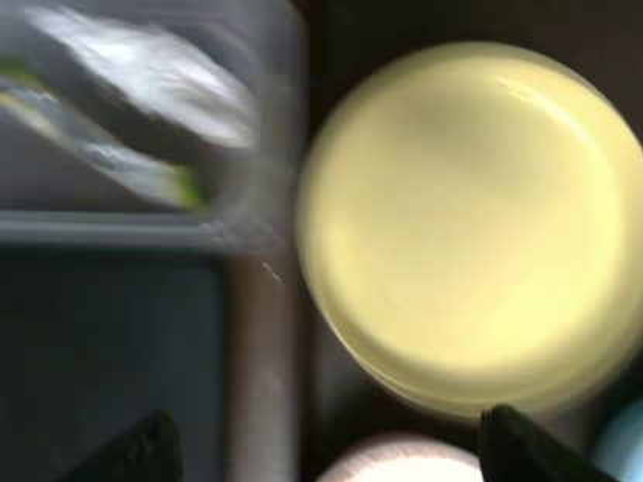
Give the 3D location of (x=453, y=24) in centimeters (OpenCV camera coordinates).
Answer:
(7.2, -11.9, 27.8)

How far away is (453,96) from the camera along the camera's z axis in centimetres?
27.1

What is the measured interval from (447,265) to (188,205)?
0.14 metres

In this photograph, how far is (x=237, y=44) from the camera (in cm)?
27.5

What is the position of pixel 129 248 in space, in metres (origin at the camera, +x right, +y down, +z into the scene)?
(-0.104, 0.004, 0.273)

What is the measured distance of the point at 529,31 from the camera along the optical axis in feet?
0.91

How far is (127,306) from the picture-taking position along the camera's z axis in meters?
0.27

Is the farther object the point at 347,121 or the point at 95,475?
the point at 347,121

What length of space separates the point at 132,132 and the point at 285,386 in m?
0.16

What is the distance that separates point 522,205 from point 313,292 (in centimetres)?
12.4

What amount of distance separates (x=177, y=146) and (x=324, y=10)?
109 millimetres

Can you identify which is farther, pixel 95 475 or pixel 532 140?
pixel 532 140

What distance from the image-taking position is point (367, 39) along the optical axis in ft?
0.91

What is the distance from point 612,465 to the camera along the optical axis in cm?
25.5

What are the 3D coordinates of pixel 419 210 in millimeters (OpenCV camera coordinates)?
(53, -17, 273)

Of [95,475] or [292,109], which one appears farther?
[292,109]

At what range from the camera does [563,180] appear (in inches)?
10.72

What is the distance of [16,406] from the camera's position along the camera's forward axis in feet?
0.89

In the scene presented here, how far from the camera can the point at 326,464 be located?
0.889 feet

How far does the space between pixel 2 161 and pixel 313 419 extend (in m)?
0.22

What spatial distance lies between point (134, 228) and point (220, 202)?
0.162 feet
